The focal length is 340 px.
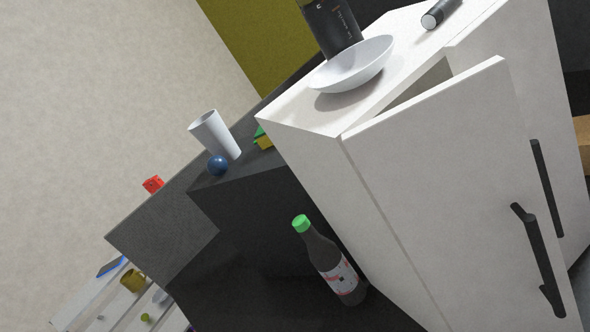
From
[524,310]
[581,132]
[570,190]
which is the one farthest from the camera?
[581,132]

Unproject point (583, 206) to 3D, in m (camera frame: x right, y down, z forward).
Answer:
(0.440, 0.062, 0.521)

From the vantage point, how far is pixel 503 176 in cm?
32.8

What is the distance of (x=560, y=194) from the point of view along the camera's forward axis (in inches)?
19.13

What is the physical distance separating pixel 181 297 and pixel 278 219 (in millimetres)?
549

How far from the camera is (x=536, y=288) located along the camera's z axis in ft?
1.328

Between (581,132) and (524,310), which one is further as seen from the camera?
(581,132)

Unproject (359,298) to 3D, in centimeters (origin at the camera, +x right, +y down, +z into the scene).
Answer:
(13.3, 27.1, 70.2)

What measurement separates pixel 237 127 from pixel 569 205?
1.018 meters

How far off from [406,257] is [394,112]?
0.189 meters

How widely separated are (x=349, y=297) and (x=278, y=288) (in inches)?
9.22

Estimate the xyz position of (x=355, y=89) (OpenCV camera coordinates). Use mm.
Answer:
(70, -89, 396)

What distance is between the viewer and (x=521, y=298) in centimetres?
41.4

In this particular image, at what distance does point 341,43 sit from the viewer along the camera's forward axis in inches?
18.23

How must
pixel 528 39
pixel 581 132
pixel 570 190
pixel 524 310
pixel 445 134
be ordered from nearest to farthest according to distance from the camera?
pixel 445 134, pixel 528 39, pixel 524 310, pixel 570 190, pixel 581 132

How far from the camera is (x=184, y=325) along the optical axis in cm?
176.0

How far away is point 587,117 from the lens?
665 millimetres

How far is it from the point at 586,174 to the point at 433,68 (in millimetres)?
372

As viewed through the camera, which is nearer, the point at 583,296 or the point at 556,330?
the point at 556,330

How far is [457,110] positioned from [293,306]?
2.103 feet

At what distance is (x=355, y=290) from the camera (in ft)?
2.270

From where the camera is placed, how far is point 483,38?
0.359 metres

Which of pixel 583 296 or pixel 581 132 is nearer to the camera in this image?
pixel 583 296
